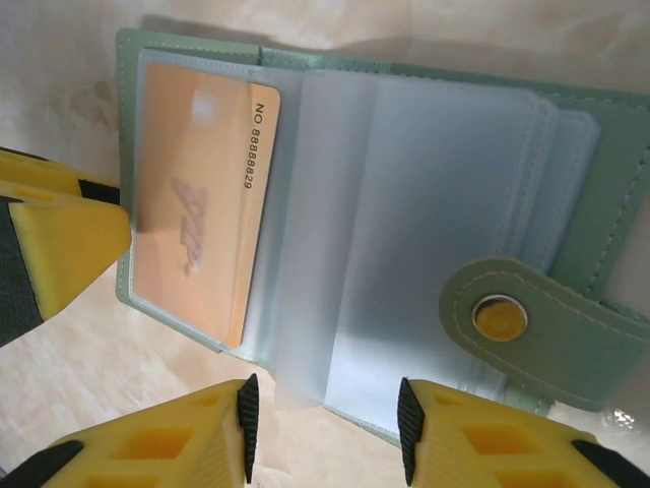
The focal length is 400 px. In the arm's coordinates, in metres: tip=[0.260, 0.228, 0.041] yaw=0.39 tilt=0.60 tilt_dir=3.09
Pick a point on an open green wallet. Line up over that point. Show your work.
Open green wallet: at (609, 164)
Where the gripper would land: (372, 357)
Offset right in the image: about 0.050 m
Offset up in the image: about 0.054 m
Image right, in the arm's axes = (cos(yaw), sin(yaw)) = (cos(0.39), sin(0.39)) = (0.925, 0.380)
Image up, in the arm's axes = (-sin(yaw), cos(yaw)) = (-0.380, 0.925)
Move = offset right * image right + offset up * image up = 0.050 * (0.925, 0.380) + 0.054 * (-0.380, 0.925) = (0.026, 0.069) m
Target = tip + move = (0.260, 0.228) + (0.026, 0.069) = (0.286, 0.297) m
Length of the move = sqrt(0.026^2 + 0.069^2) = 0.074 m
Lined up before the move (within 0.02 m)? 0.074 >= 0.02, so no
